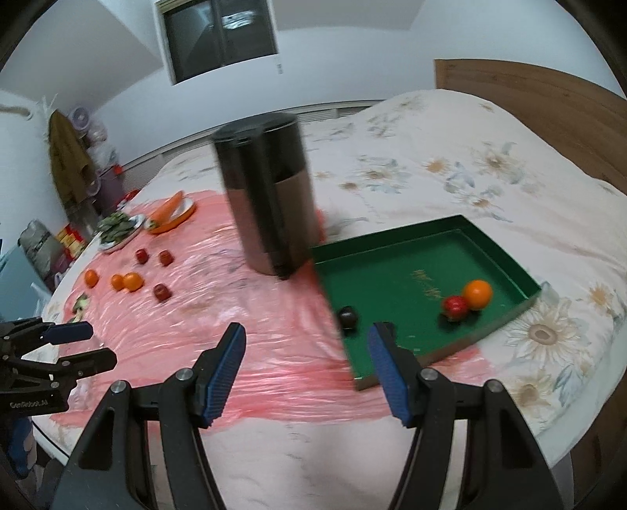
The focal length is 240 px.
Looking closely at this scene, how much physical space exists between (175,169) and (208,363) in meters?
1.295

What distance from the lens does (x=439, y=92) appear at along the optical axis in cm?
78.8

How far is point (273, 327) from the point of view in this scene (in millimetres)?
293

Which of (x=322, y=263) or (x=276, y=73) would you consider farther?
(x=276, y=73)

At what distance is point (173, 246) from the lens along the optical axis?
49.5 centimetres

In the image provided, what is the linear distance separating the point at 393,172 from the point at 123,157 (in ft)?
8.043

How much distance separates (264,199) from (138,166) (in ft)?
7.876

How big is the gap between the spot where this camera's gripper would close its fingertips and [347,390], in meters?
0.135

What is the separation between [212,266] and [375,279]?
28.2cm

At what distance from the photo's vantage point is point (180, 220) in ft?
1.903

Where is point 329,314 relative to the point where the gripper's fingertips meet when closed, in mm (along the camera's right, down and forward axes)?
(28, 28, 170)

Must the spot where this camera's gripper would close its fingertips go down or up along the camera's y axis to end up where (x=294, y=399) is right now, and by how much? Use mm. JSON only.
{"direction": "down", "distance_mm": 97}

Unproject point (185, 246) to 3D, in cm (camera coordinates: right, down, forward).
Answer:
(-26.8, -3.7, 48.5)

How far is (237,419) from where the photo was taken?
0.651 feet

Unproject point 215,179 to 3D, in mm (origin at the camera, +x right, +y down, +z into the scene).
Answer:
(-329, -302, 794)

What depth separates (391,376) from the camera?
8.1 centimetres

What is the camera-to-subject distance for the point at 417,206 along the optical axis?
45.8 centimetres

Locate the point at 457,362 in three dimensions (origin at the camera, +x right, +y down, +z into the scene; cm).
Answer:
(17.1, 11.2, 21.8)

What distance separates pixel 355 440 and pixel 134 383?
27.9cm

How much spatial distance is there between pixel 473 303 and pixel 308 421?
9.20 inches

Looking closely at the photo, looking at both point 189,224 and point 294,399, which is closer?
point 294,399

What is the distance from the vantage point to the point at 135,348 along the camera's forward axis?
0.920ft

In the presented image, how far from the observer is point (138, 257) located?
1.515 feet

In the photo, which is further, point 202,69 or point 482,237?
point 202,69

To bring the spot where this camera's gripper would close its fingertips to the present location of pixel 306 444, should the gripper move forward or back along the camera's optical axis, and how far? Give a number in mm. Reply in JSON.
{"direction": "forward", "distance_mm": 41}

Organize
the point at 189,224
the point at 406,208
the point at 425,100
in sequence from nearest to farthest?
1. the point at 406,208
2. the point at 189,224
3. the point at 425,100

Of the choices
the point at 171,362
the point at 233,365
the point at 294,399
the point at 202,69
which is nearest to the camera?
the point at 233,365
